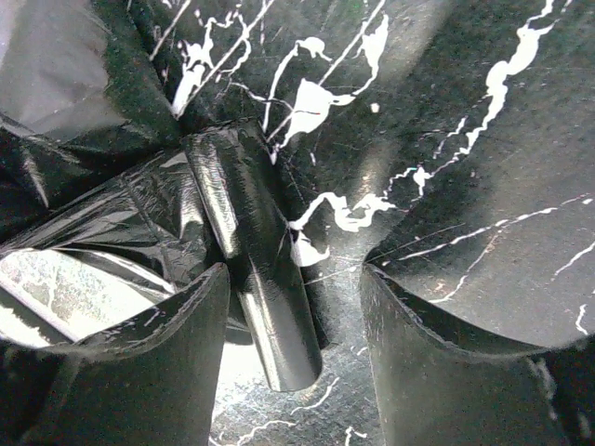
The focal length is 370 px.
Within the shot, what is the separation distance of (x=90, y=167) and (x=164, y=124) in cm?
3.1

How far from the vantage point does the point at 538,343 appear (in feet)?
0.453

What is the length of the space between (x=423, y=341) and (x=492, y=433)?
22mm

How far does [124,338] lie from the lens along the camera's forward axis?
78 millimetres

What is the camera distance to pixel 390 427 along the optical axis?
0.338 ft

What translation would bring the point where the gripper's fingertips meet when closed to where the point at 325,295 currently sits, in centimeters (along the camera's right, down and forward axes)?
(1.3, 1.2, 1.8)

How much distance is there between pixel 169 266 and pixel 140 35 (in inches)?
3.57

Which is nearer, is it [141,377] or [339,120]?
[141,377]

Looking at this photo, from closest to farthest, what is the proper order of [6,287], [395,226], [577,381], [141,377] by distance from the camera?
[577,381], [141,377], [395,226], [6,287]

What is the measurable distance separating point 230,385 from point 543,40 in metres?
0.230

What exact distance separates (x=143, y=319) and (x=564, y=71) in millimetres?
129

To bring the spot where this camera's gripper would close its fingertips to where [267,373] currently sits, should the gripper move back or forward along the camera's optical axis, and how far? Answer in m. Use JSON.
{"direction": "forward", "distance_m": 0.020}

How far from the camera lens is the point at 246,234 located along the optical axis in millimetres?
140

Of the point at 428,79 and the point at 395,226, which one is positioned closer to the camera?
the point at 428,79

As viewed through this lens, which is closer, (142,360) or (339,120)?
(142,360)

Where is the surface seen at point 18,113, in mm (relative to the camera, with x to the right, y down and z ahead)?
(-90, -36, 115)

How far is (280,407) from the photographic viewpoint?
0.222m

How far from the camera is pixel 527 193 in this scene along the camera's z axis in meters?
0.115

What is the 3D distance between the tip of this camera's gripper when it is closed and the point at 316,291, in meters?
0.023

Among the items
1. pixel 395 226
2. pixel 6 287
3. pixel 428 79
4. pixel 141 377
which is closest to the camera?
pixel 141 377

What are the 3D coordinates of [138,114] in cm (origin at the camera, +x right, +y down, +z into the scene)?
(-6.0, -4.1, 13.3)

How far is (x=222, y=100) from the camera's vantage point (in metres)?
0.140

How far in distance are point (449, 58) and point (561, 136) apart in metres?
0.040

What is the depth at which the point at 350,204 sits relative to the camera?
141 mm

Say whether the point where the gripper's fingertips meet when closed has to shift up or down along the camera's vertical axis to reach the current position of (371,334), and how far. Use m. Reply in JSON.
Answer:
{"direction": "down", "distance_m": 0.018}

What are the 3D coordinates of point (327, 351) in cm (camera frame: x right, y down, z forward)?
(1.3, 6.3, 18.3)

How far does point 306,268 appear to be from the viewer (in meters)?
0.164
